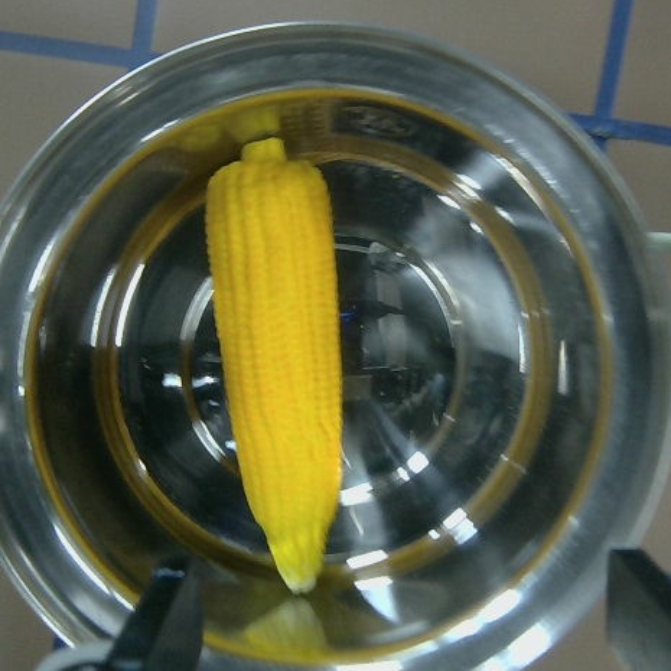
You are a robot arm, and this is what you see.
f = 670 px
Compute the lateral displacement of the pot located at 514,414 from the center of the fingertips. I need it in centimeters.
5.8 right

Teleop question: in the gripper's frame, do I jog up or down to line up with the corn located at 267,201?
up

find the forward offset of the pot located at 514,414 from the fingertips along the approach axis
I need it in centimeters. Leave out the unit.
13.2

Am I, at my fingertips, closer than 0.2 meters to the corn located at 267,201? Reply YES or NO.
YES

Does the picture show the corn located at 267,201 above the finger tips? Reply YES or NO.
YES

